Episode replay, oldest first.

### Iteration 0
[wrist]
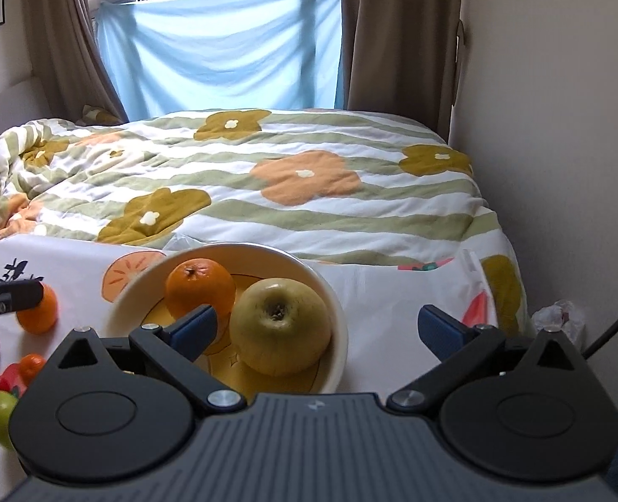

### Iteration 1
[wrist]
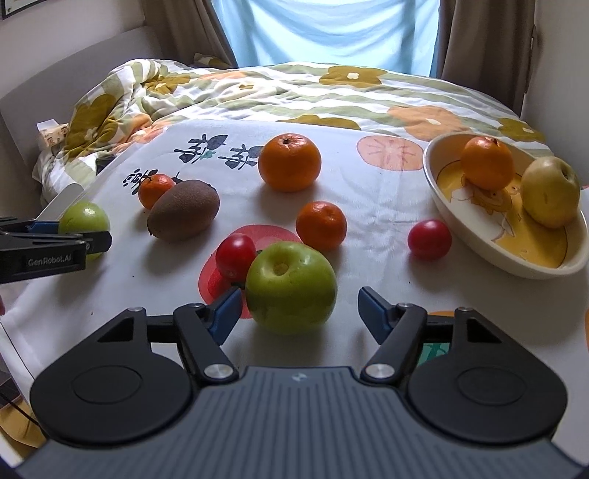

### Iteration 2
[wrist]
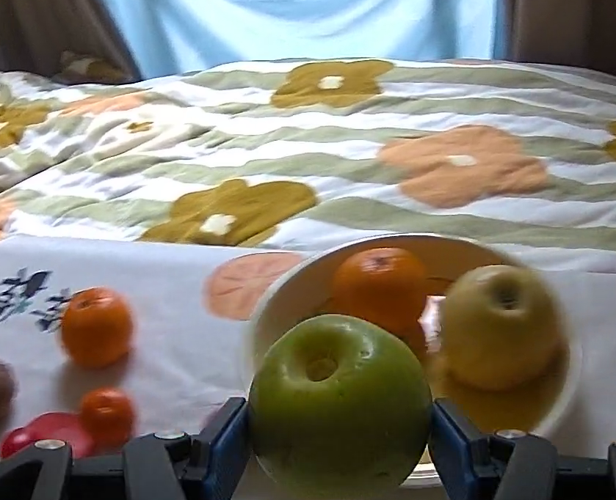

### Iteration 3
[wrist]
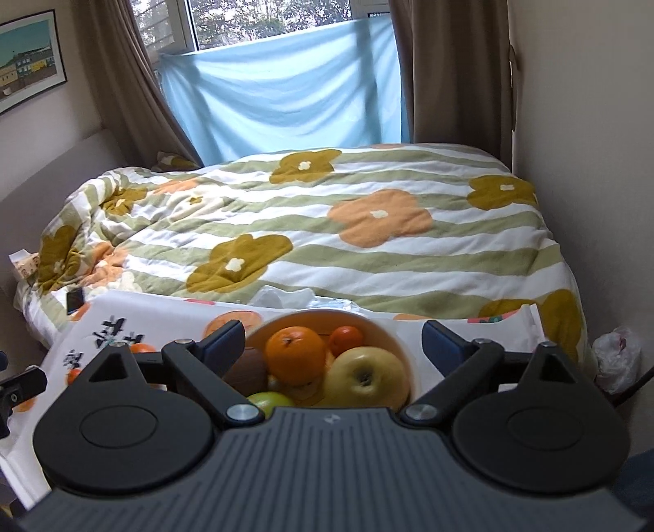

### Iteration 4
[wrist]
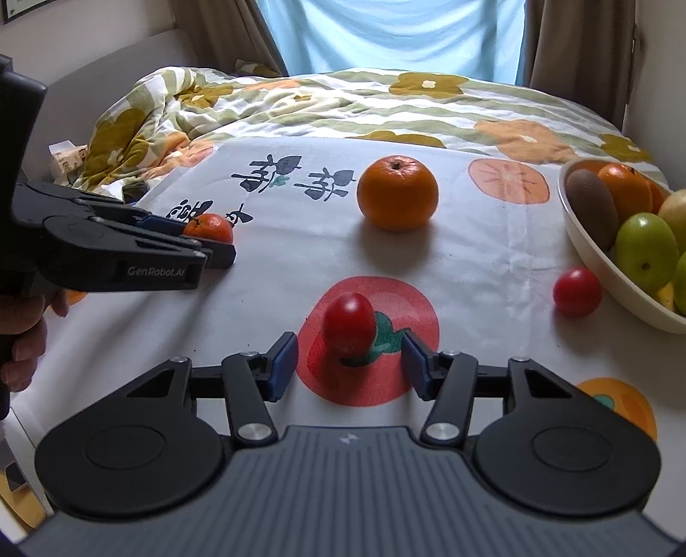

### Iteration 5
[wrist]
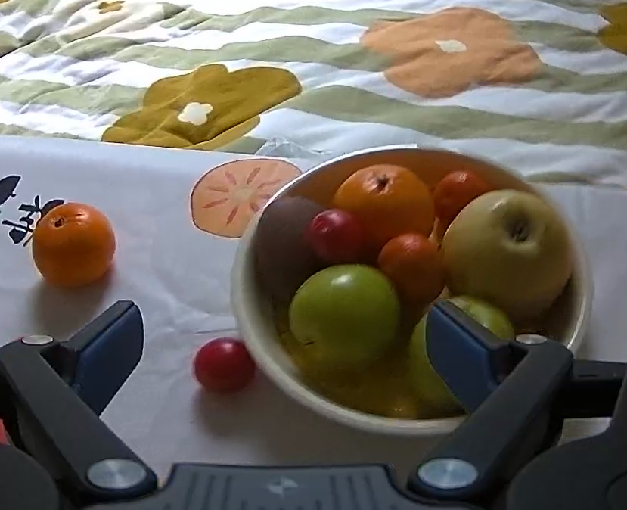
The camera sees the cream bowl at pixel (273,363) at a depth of 27 centimeters.
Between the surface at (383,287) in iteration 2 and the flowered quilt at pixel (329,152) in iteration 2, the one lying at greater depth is the flowered quilt at pixel (329,152) in iteration 2.
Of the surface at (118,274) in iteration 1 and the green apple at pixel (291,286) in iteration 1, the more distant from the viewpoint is the surface at (118,274) in iteration 1.
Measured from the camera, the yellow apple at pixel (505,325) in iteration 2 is 27 centimeters away.
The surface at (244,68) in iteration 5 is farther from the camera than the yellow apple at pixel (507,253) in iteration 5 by 58 centimeters.
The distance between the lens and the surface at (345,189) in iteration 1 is 25 centimeters.
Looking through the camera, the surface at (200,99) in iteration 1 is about 98 centimeters away.
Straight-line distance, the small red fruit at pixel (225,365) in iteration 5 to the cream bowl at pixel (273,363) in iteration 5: 3 centimeters.
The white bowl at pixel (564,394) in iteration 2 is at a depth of 26 centimeters.
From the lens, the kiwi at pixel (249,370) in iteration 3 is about 27 centimeters away.
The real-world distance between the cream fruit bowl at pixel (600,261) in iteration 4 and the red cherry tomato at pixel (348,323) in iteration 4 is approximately 16 centimeters.
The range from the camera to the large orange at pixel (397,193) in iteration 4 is 21 centimeters.
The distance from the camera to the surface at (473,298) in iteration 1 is 17 centimeters.
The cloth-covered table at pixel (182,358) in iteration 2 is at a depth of 37 centimeters.
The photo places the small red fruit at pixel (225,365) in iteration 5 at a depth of 29 centimeters.
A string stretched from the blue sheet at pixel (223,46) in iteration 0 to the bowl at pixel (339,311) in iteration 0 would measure 150 centimeters.
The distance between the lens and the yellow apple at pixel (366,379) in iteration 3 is 23 centimeters.
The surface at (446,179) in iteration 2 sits 85 centimeters from the camera.
